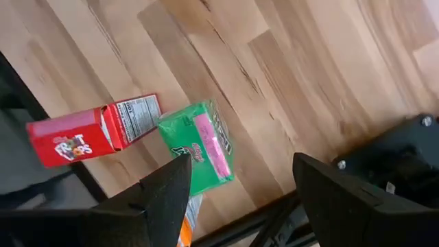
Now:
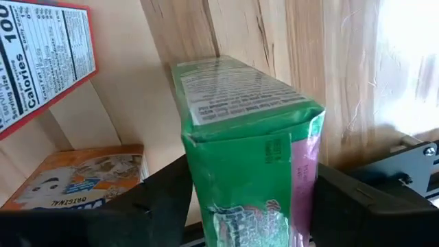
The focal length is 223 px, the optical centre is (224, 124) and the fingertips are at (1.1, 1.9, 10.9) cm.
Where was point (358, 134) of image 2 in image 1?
[354, 123]
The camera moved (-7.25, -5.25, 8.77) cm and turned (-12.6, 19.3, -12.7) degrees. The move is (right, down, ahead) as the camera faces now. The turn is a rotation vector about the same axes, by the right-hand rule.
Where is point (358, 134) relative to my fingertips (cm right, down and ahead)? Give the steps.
Match in image 1: (354, 123)
Lens distortion: small
Without the rotation = (354, 123) rotated by (12.6, -19.3, 12.7) degrees = (271, 94)
Shift in x = 271 − 358 = -87 px
Pixels from centre = 271 − 224 = 47 px
Depth = (focal length × move right − pixels from centre × move ahead) ÷ shift = (223 × (-7.25) − 47 × 8.77) ÷ (-87) = (-1616.75 − 412.19) ÷ (-87) = -2028.94 ÷ (-87) = 23.3 cm
Right of the camera = (x − centre x) × depth ÷ focal length = (358 − 224) × 23.3 ÷ 223 = 14.0 cm
Down from the camera = (y − centre y) × depth ÷ focal length = (134 − 124) × 23.3 ÷ 223 = 1.0 cm
From the fingertips = (right, down, depth) − fingertips = (14.0, 1.0, 23.3) − (1.1, 1.9, 10.9) = (12.9, -0.9, 12.4) cm
Between the fingers? no
